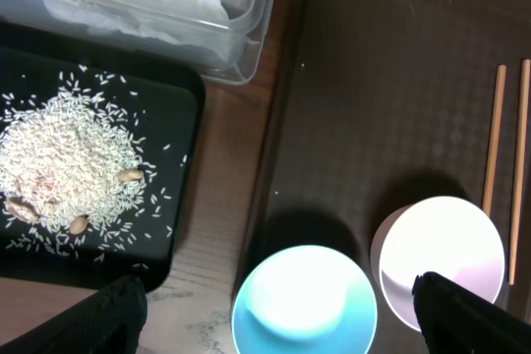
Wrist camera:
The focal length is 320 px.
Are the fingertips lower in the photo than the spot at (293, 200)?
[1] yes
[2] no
1

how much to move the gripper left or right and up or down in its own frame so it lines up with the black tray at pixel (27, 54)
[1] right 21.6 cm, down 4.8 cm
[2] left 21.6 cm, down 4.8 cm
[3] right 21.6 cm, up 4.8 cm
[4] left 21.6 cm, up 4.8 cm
4

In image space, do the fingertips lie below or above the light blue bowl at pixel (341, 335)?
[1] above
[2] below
1

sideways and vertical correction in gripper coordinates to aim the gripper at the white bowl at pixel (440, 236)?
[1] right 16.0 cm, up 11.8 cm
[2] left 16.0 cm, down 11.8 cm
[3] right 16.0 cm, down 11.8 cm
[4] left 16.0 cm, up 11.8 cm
3

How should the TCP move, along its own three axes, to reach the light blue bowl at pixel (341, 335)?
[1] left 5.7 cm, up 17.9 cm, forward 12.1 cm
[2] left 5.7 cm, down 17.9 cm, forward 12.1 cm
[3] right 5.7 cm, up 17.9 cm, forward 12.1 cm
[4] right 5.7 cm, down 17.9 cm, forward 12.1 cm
4

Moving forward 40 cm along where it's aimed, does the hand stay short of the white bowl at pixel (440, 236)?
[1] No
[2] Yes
1

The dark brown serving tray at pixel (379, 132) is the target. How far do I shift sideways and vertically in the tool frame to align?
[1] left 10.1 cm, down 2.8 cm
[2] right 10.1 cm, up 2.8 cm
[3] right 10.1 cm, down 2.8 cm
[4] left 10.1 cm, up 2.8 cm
3

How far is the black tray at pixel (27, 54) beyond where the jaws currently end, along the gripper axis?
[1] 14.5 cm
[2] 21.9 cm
2

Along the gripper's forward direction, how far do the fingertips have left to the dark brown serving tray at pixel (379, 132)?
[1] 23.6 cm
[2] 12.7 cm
1

